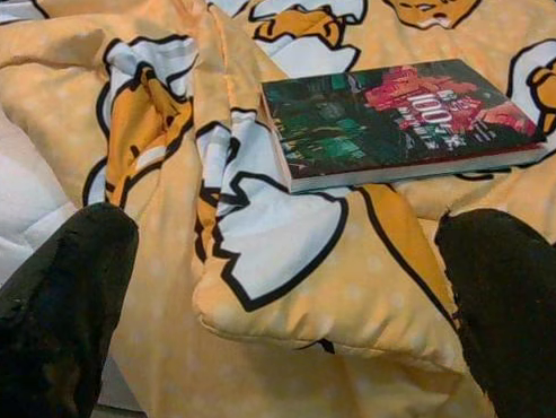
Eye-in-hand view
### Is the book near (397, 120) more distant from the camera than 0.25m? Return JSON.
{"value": true}

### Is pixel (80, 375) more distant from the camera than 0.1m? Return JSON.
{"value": false}

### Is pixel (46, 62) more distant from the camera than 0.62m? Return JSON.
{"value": false}

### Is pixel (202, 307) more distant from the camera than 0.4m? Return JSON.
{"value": false}

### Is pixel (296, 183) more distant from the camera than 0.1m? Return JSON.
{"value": true}

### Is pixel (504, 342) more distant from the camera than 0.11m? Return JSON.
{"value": false}

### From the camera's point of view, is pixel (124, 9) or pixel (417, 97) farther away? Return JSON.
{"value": "pixel (124, 9)"}

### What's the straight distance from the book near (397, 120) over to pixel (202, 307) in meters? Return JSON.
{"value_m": 0.221}

